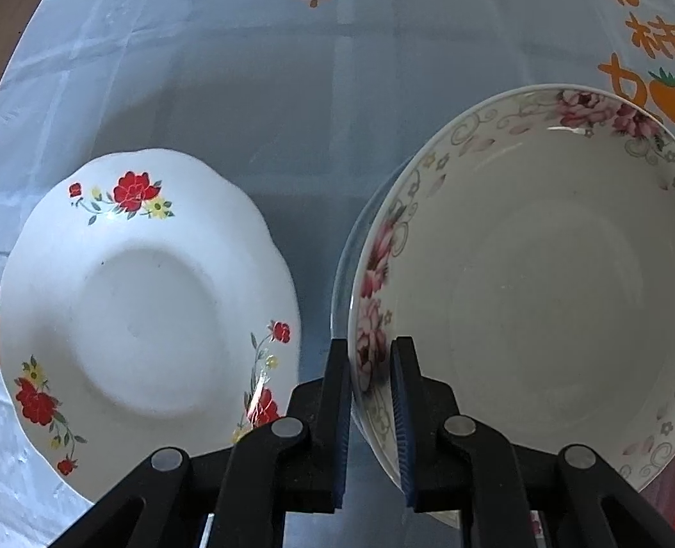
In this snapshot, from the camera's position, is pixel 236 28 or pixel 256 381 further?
pixel 236 28

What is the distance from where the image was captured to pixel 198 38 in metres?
0.21

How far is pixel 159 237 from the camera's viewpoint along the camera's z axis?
0.18 meters

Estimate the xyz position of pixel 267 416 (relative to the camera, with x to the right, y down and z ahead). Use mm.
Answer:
(-29, 58, 152)

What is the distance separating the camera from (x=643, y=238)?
13.7cm

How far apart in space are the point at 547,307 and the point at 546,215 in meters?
0.04

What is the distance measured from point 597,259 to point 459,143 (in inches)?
3.31

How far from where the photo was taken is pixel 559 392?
0.476ft

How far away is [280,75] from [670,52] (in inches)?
12.32

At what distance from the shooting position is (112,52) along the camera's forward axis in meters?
0.21

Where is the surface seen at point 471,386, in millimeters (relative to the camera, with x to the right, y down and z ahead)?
(52, 45, 144)

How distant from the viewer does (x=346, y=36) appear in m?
0.20

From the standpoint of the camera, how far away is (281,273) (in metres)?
0.15

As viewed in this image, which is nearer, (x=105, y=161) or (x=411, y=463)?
(x=411, y=463)

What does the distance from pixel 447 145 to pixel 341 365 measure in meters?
0.07

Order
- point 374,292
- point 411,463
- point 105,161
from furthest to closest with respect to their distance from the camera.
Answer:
1. point 105,161
2. point 374,292
3. point 411,463

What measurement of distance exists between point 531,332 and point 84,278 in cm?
22.1

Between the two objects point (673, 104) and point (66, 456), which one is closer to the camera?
point (66, 456)

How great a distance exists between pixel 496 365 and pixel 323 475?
9.9 cm

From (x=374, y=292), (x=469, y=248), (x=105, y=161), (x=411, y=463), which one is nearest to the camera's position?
(x=411, y=463)

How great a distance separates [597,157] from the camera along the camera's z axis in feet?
0.43

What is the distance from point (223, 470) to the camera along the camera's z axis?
74 mm

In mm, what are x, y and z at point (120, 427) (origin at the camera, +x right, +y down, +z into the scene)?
(-114, 81, 172)
